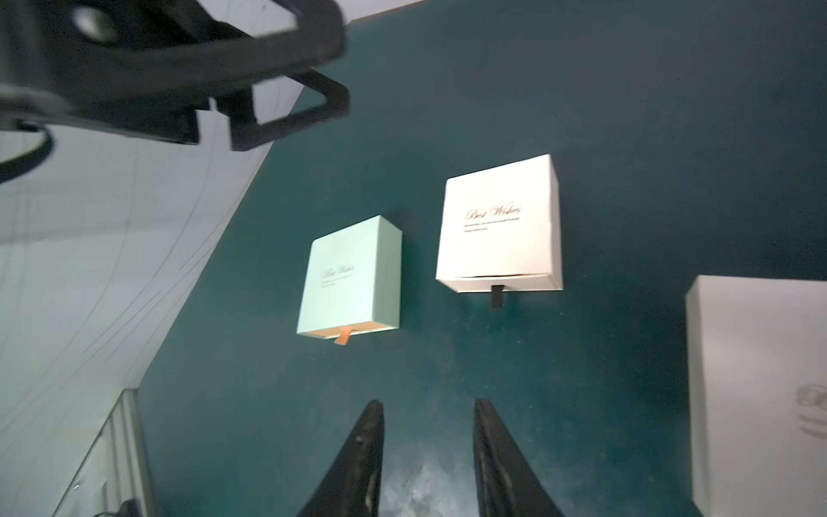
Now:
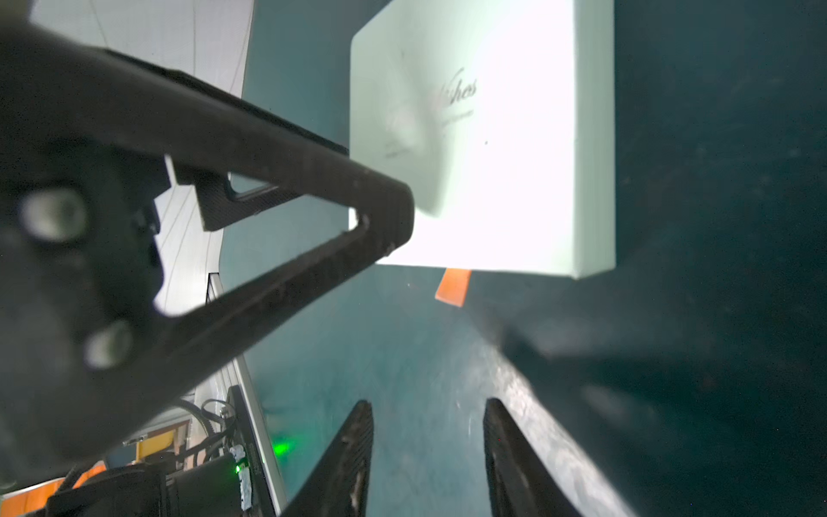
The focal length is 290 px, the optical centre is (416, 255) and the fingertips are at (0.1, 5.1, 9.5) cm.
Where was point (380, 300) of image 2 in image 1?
[296, 366]
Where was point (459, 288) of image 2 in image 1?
[345, 335]
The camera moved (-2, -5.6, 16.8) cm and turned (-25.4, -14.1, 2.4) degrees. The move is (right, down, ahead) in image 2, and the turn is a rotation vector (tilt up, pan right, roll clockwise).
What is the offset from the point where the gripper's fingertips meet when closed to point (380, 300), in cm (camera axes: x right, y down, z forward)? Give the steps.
In image 1: (296, 366)
Lens distortion: small, but non-square pixels can throw off triangulation
Depth: about 17.0 cm
Right of the camera = (x - centre x) * depth / focal length = (380 - 416) * 17.0 / 290 = -2.1 cm
Down from the camera = (y - centre y) * depth / focal length = (300 - 255) * 17.0 / 290 = 2.6 cm
Offset = (right, down, depth) - fingertips = (-2.1, 2.6, 17.0) - (0.1, 5.1, 9.5) = (-2.2, -2.5, 7.5) cm
If I closed now, would that point be between the fingertips? no
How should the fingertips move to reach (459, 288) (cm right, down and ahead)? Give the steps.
In image 1: (345, 335)
Lens distortion: small, but non-square pixels can throw off triangulation
Depth: about 13.1 cm
Right of the camera = (x - centre x) * depth / focal length = (459 - 416) * 13.1 / 290 = 1.9 cm
Down from the camera = (y - centre y) * depth / focal length = (288 - 255) * 13.1 / 290 = 1.5 cm
Offset = (right, down, depth) - fingertips = (1.9, 1.5, 13.1) - (0.1, 5.1, 9.5) = (1.8, -3.6, 3.6) cm
If I closed now, would that point be between the fingertips? no
